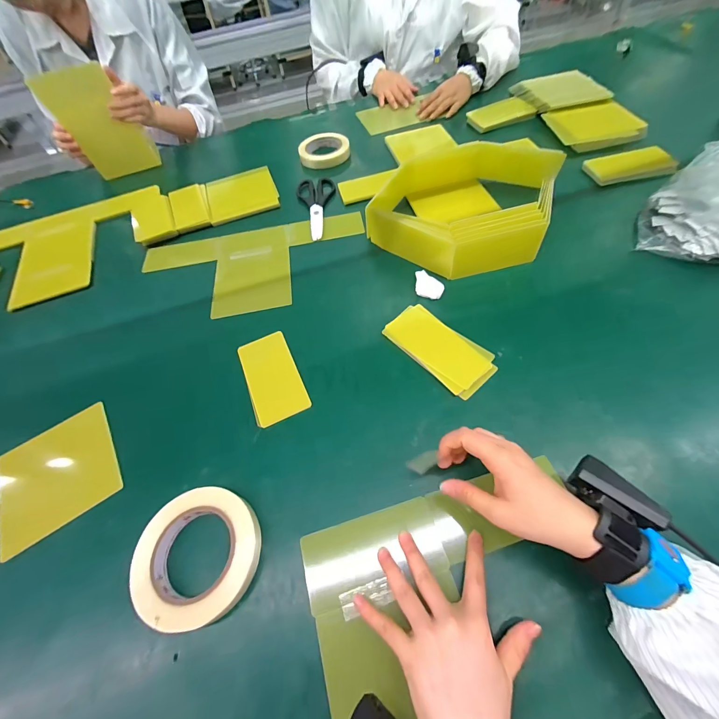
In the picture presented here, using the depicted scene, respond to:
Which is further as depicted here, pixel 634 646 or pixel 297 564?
pixel 297 564

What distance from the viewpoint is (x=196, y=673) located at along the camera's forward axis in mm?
283

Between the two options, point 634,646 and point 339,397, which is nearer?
point 634,646

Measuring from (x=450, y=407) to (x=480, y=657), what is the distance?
223 millimetres

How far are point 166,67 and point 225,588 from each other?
1.15m

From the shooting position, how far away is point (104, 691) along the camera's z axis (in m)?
0.28

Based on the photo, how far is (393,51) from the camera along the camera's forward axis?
0.87 metres

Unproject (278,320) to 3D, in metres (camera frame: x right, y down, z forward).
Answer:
(-0.127, -0.061, 0.499)

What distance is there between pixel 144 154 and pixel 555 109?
36.55 inches

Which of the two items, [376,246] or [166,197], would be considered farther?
[166,197]

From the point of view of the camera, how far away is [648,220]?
51.4 cm

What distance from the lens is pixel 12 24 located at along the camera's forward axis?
0.72 m

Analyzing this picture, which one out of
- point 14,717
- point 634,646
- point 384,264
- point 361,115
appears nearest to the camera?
point 634,646

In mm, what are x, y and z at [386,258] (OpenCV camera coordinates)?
(46, -171, 546)

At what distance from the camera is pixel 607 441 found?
1.153ft

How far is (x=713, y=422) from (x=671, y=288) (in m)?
0.23

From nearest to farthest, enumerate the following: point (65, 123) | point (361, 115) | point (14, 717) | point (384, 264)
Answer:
1. point (14, 717)
2. point (384, 264)
3. point (65, 123)
4. point (361, 115)

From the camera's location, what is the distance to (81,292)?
1.836 ft

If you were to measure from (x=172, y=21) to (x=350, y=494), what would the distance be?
3.798ft

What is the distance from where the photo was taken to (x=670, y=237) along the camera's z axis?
19.25 inches

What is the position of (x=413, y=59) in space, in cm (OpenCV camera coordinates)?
(14.9, -82.9, 88.5)

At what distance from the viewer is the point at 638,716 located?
0.24m

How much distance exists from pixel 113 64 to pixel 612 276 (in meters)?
1.16
